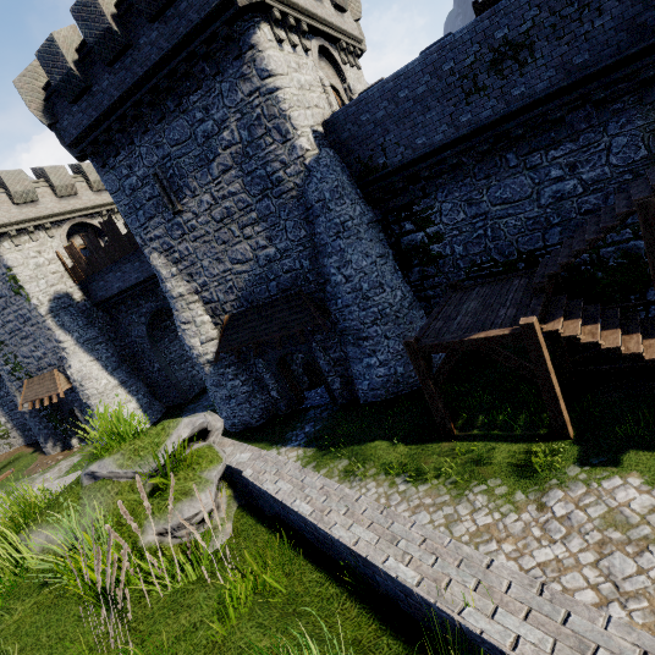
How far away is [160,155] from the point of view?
50.4 feet

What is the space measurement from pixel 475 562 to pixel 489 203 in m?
12.1

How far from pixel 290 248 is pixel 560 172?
9.19m

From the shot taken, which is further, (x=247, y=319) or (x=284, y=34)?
(x=247, y=319)

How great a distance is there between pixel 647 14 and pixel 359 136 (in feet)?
25.8

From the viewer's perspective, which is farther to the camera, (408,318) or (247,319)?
(247,319)

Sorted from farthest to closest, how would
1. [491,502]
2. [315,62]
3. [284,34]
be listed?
1. [315,62]
2. [284,34]
3. [491,502]

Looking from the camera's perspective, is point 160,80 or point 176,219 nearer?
point 160,80

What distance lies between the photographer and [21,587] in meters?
5.16

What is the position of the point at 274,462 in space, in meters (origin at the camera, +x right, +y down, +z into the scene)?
(-0.72, 1.84, 5.45)

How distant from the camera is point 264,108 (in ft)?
42.3

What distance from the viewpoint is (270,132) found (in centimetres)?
1319

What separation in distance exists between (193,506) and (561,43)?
1292 cm

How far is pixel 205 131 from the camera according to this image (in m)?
14.1

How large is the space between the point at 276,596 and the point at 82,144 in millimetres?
18555

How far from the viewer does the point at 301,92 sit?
1322 cm

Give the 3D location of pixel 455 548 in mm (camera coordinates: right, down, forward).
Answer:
(1014, 1734, 3105)

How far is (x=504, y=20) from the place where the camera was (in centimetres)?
985

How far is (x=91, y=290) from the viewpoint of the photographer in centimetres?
2527

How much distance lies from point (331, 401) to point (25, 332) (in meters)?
20.9

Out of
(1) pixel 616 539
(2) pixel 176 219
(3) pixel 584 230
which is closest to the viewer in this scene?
(1) pixel 616 539

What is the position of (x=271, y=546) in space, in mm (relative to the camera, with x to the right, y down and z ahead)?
(-649, 2592, 4734)

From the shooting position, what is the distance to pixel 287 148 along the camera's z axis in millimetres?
13206
